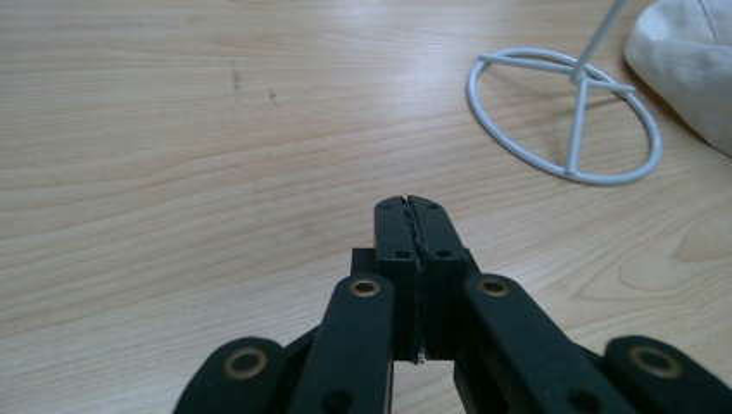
the surface at (698, 285) z-depth - 0.194 meters
viewer distance to the surface at (551, 92) - 0.278 meters
camera range to the surface at (85, 256) - 0.161 meters
depth reading for the surface at (639, 328) - 0.175 meters
nearest to cam (the surface at (107, 156)|the surface at (555, 61)) - the surface at (107, 156)
